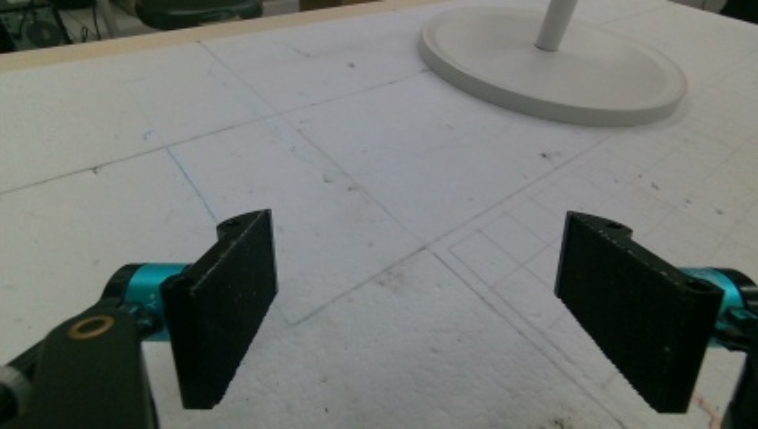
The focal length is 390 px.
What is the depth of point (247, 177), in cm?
18.2
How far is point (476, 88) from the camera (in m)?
0.264
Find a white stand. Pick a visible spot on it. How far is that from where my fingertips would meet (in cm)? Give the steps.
Where the fingertips would meet: pixel (412, 240), depth ~ 11.4 cm
White stand: pixel (585, 77), depth ~ 28.2 cm
Ahead = object depth - fingertip depth = 28.2 - 11.4 = 16.8 cm
Right of the fingertips ~ 14.1 cm
Down from the fingertips ~ -10.8 cm
Distance = sqrt(ahead**2 + right**2 + down**2) = sqrt(16.8**2 + 14.1**2 + (-10.8)**2) = 24.4 cm
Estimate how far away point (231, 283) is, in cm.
7.8
